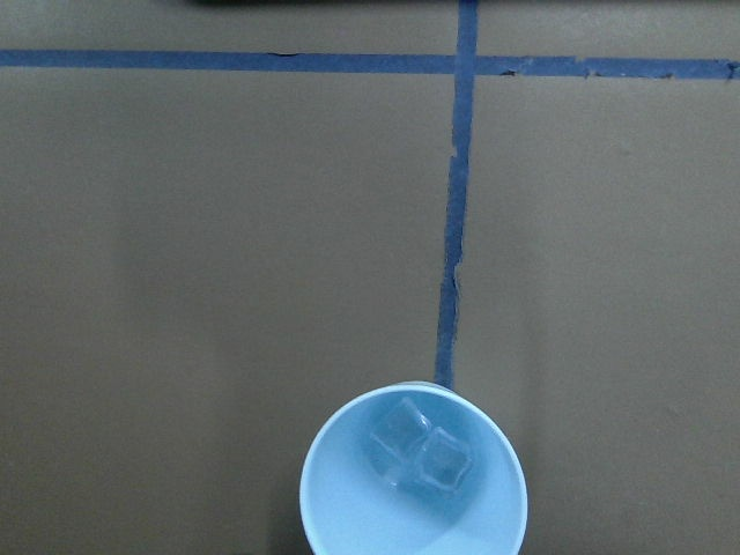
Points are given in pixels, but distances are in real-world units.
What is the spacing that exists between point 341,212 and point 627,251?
140mm

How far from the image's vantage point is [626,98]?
25.9 cm

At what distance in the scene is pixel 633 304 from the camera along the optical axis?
0.836ft

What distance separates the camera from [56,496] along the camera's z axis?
11.16 inches

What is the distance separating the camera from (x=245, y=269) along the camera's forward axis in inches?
10.93

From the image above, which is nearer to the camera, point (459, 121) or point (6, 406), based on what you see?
point (459, 121)

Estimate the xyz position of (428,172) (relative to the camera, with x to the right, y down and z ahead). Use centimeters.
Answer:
(2.9, -5.2, 26.9)

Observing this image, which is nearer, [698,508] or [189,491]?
[698,508]

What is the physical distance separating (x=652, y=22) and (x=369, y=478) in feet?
0.846

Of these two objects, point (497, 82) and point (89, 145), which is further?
point (89, 145)

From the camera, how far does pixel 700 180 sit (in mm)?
254

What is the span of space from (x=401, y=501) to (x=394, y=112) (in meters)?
0.189

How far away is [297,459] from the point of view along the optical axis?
0.885ft

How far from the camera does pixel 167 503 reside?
276 mm

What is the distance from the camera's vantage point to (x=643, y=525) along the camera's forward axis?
24.9 cm

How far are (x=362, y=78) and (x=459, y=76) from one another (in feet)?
0.162

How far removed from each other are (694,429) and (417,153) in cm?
18.6

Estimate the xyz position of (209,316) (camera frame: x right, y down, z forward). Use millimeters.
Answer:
(-84, 21, 279)

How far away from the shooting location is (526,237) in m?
0.262

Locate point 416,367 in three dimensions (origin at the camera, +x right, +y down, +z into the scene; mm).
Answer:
(23, 45, 265)

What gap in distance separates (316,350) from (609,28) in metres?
0.216
